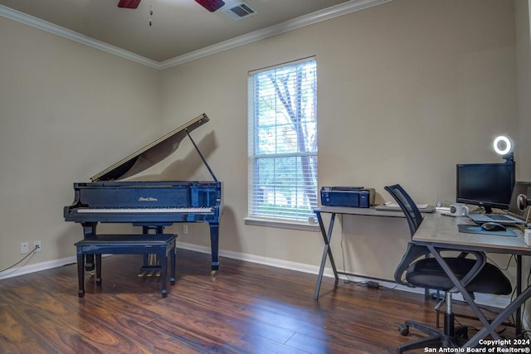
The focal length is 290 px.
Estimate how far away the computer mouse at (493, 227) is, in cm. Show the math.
Endpoints: (481, 226), (505, 227)
Real span ~ 13.4 cm
Span in the image = sqrt((505 - 481)**2 + (227 - 226)**2) = 24 px
Depth = focal length * real span / span in the image = 290 * 13.4 / 24 = 161.9 cm
